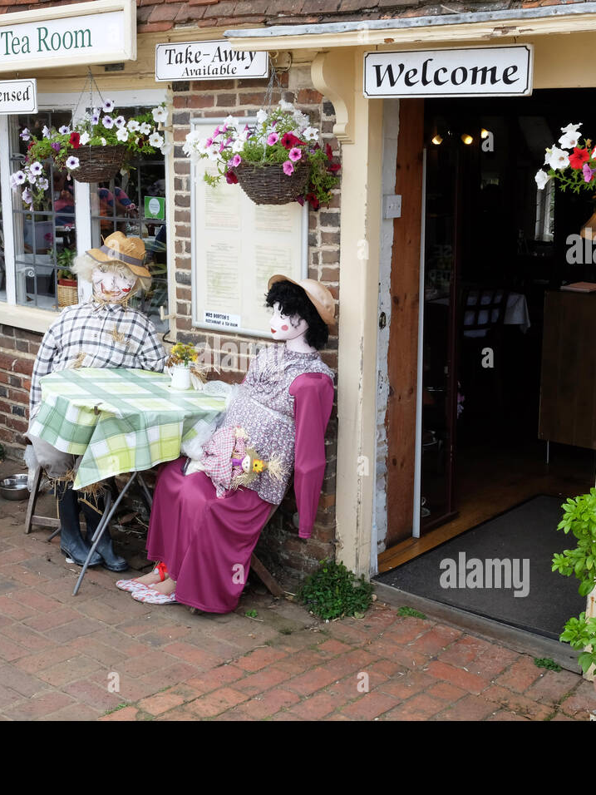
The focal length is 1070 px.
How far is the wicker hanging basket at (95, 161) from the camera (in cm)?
626.6
